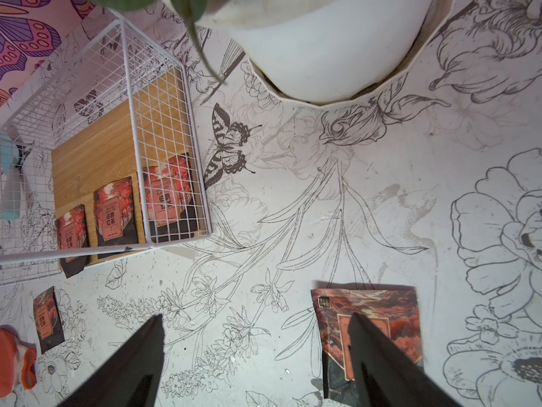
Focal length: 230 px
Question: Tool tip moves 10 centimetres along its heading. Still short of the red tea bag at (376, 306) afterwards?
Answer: No

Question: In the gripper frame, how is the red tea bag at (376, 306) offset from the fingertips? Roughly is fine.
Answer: Right by 9 centimetres / down by 6 centimetres / forward by 6 centimetres

